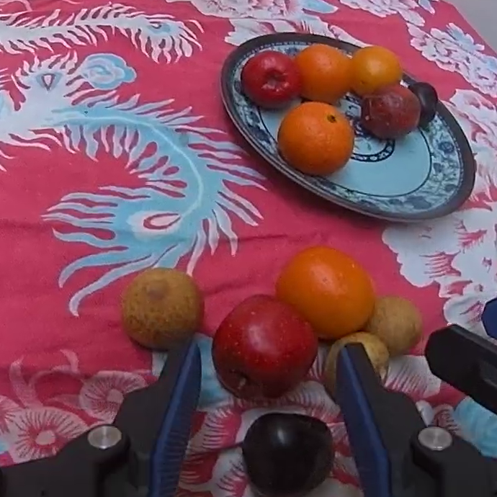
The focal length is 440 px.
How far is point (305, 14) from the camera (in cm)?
32.0
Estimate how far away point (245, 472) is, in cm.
12.4
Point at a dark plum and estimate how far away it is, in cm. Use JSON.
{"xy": [288, 454], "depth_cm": 10.9}
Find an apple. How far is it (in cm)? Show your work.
Pixel: (264, 348)
Endpoints: (225, 388), (299, 314)
Apparent size = sqrt((299 - 225)^2 + (388 - 314)^2) = 105 px
Physical size ≈ 3.1 cm
Distance from the camera = focal length * physical size / apparent size = 440 * 3.1 / 105 = 13.0 cm
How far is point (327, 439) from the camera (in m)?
0.12
